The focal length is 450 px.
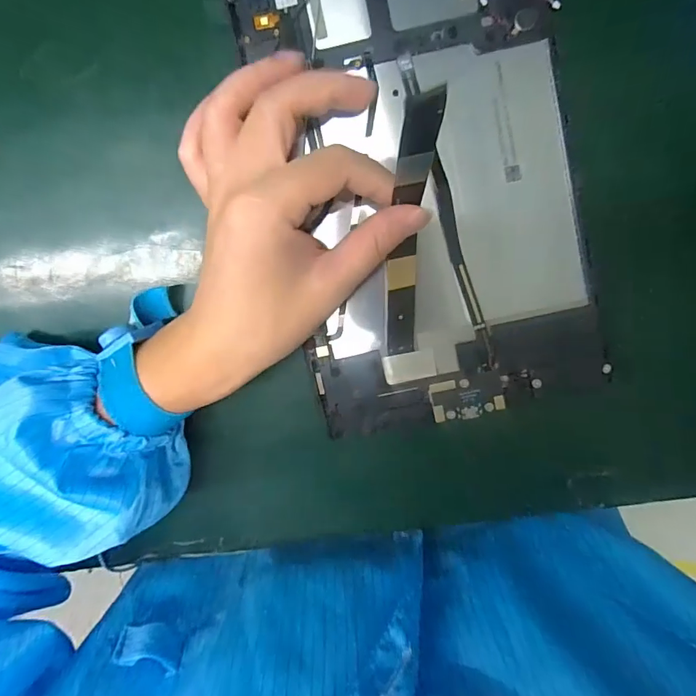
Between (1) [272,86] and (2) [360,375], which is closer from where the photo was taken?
(1) [272,86]

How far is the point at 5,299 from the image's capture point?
84.9 cm

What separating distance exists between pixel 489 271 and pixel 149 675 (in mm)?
256

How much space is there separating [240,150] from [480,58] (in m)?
0.125

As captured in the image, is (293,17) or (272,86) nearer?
(272,86)

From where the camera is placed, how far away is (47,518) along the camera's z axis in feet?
0.677

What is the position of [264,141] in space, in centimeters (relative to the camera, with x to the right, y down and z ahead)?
(-3.5, -8.7, 17.8)

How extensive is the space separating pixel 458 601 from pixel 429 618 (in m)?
0.018

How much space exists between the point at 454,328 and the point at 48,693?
0.805 feet

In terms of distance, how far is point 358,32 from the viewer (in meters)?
0.200

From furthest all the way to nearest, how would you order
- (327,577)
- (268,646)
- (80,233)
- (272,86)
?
(80,233), (327,577), (268,646), (272,86)

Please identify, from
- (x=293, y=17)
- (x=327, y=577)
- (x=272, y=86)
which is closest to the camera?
(x=272, y=86)

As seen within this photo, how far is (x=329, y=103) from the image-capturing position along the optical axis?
0.596 feet

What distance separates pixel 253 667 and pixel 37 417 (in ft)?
0.483

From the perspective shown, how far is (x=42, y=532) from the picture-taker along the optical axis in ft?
0.673

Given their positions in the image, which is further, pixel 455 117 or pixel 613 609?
pixel 613 609

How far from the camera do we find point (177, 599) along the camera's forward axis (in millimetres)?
271

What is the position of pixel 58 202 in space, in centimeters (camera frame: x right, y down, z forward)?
(-61.0, -31.4, 91.2)

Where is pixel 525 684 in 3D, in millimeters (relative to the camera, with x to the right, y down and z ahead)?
(79, 147, 219)

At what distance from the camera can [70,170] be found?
867 mm

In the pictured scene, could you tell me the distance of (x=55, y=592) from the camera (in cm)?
26.0

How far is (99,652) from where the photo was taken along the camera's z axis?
0.231 m

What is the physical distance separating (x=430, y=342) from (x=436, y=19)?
6.16 inches
